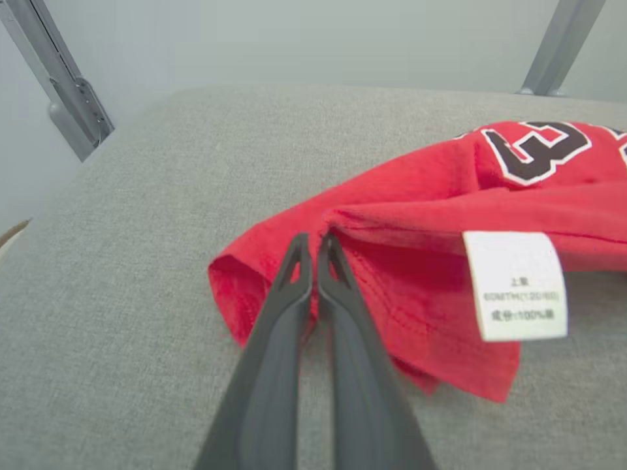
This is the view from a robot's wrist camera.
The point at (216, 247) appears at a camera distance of 9 inches.
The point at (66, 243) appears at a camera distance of 9 inches.
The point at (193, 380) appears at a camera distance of 7 inches.
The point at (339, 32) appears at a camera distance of 23 inches.
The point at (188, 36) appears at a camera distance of 24 inches.
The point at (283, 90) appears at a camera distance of 15 inches.
